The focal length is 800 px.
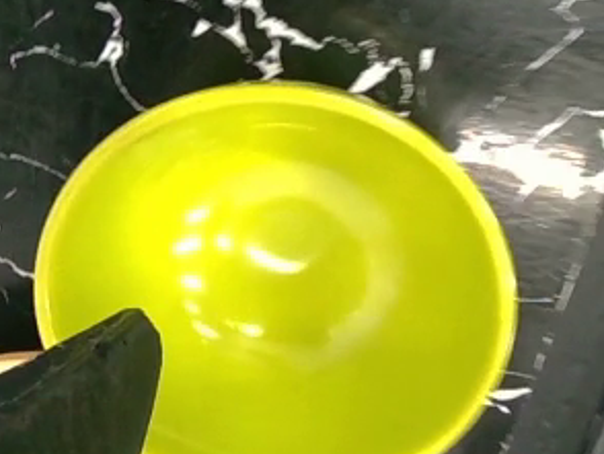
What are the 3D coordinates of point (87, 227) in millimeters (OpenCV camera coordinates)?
(-48, 0, 190)

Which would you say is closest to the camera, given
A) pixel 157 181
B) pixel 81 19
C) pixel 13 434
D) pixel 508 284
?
pixel 13 434

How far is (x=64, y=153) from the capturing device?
0.240m

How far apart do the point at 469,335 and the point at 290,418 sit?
0.059m

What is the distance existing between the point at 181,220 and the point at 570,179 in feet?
0.371

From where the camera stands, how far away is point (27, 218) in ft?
0.819

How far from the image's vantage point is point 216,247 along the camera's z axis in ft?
0.750

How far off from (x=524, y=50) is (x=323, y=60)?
5.6 cm

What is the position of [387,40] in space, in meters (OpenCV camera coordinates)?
(0.024, -0.052, 0.220)

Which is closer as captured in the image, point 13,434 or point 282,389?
point 13,434

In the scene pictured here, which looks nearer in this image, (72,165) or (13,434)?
(13,434)

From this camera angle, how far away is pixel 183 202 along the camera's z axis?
0.712 feet

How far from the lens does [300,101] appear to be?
174mm

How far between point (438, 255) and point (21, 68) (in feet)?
0.413

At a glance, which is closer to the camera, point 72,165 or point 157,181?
point 157,181

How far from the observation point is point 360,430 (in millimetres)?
217

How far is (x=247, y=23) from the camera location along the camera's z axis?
0.221 meters

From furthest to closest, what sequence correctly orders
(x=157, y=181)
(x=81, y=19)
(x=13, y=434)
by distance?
(x=81, y=19), (x=157, y=181), (x=13, y=434)

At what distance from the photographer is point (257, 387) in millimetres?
231

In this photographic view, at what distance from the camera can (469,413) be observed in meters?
0.197

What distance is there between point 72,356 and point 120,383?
0.050 ft

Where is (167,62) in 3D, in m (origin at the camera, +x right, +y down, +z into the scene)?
(-0.037, -0.045, 0.227)

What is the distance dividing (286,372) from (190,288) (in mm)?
37
